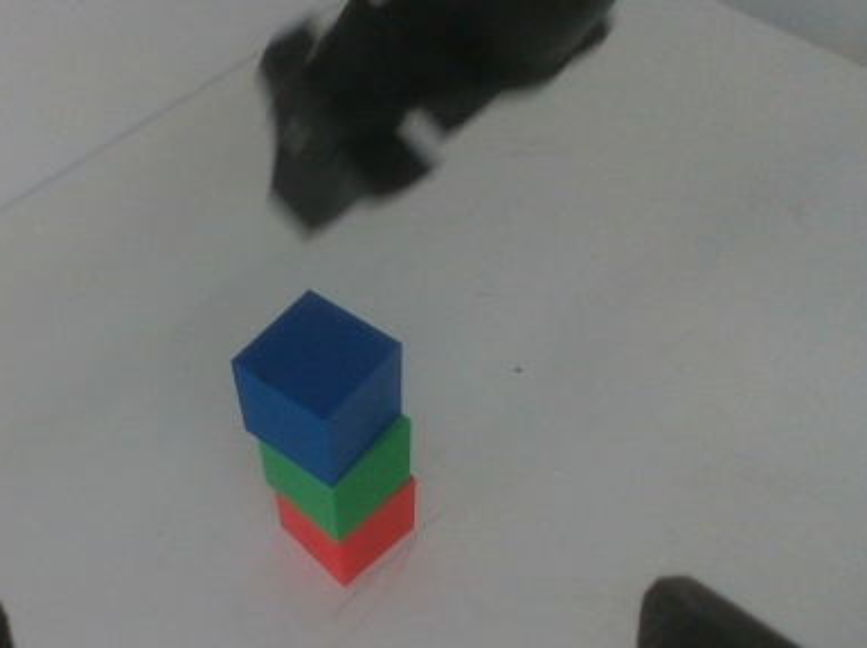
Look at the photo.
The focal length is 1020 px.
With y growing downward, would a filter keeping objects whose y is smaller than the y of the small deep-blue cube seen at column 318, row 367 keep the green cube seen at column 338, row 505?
No
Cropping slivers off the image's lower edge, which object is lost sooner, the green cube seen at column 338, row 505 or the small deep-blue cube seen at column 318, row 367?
The green cube
